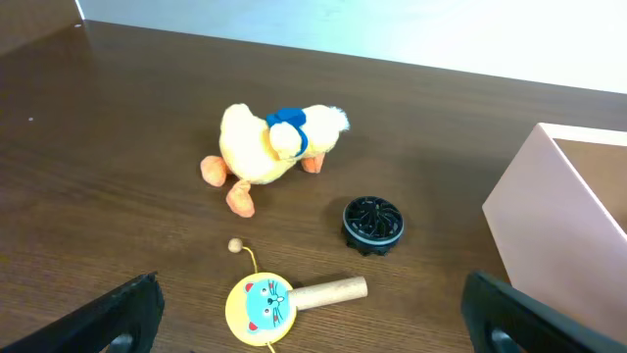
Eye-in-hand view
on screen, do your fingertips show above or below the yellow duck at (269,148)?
below
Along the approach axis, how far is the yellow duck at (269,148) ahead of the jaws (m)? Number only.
0.193
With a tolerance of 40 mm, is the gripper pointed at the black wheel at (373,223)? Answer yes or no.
no
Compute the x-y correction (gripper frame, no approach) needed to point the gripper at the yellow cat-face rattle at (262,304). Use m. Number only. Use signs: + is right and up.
-0.036, -0.104
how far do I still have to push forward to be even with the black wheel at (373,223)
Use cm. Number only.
15.4
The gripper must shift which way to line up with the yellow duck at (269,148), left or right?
left
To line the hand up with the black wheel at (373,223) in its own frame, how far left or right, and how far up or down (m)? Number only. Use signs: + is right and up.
0.050, -0.081
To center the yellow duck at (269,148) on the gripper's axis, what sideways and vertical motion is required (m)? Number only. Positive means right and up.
-0.039, -0.029
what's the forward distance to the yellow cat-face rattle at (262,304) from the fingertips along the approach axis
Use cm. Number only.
8.8
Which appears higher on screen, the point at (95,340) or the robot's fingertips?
the robot's fingertips
